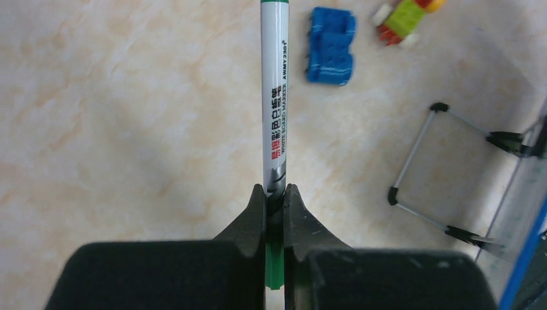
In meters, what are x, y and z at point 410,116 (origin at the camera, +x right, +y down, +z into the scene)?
(0.185, -0.054, 0.387)

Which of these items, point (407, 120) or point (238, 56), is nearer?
point (238, 56)

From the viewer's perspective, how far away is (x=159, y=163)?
0.352 meters

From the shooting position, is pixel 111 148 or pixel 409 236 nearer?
pixel 111 148

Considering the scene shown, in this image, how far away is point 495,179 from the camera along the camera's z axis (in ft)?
1.325

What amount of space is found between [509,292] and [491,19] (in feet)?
1.240

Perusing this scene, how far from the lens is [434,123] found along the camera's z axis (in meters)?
0.391

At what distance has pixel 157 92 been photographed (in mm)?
350

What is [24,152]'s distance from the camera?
335 millimetres

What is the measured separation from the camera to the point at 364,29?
0.376 metres

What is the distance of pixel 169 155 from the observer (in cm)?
35.3

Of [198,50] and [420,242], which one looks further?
[420,242]

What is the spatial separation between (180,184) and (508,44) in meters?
0.502

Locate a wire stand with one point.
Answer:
(413, 147)

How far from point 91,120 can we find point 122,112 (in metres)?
0.039

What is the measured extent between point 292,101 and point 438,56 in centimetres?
21.9

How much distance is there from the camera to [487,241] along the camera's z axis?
0.367 meters

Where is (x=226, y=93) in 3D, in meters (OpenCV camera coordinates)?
(-0.066, -0.080, 0.359)
